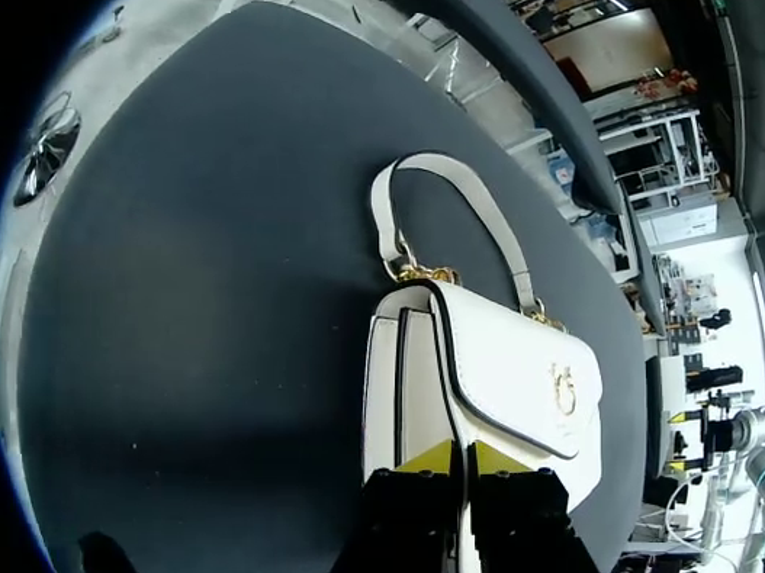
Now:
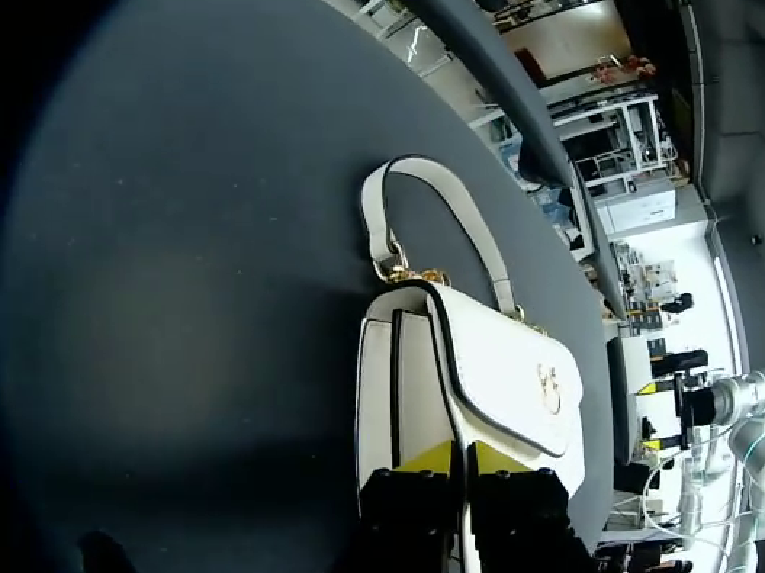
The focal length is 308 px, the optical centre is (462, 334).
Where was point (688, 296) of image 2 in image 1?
[726, 312]
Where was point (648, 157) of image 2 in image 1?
[690, 171]
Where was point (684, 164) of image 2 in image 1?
[725, 178]
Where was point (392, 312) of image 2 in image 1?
moved
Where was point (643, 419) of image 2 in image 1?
[676, 433]
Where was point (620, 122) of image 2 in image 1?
[664, 137]
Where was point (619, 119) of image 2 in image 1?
[662, 134]
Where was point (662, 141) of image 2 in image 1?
[704, 155]
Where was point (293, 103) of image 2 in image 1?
[445, 224]
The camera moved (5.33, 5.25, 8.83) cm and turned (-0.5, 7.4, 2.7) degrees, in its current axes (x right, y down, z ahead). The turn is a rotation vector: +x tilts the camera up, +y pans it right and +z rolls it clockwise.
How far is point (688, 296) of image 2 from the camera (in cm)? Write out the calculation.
Match in image 1: (726, 312)
Lens distortion: too large to triangulate
Depth ≈ 419.9 cm
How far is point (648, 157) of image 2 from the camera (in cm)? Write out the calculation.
Match in image 1: (690, 171)
Lens distortion: too large to triangulate
Depth ≈ 323.4 cm
